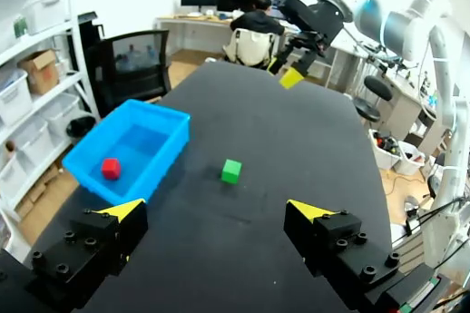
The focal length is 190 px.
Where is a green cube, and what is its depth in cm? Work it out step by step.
Pixel: (230, 172)
Endpoints: (228, 183), (233, 161)
Span in pixels = √((233 - 228)² + (183 - 161)²) = 23 px
True span ≈ 4.3 cm
Distance = focal length · true span / span in pixels = 190 · 4.3 / 23 = 35.5 cm
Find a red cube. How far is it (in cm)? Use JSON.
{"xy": [112, 168], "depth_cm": 31.7}
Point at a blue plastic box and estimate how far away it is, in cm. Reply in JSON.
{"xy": [141, 134], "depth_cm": 43.6}
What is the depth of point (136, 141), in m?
0.419
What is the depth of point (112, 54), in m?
0.951
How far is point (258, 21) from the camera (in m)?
1.744
